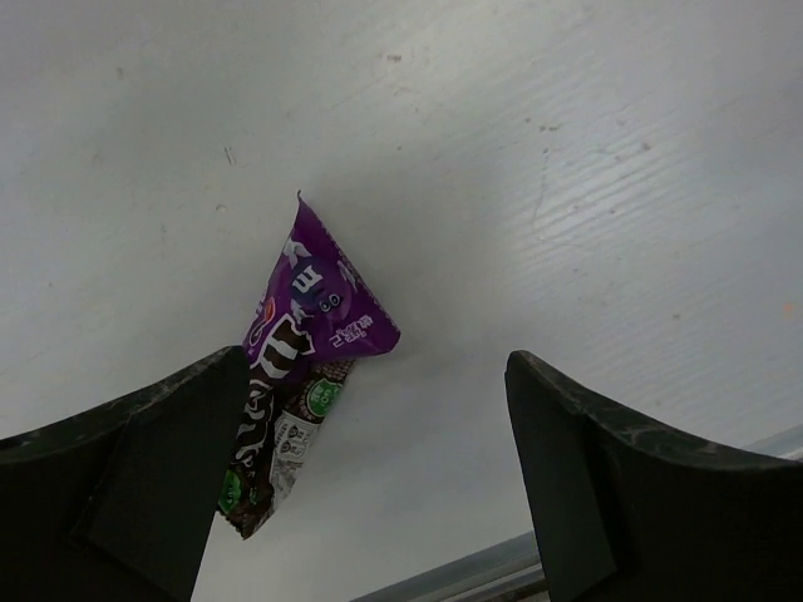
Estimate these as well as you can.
**How far is the purple bar at pixel (308,332) from my fingertips? Report lengths in inches. Reply in plain English.**
The purple bar at pixel (308,332) is 1.2 inches away.

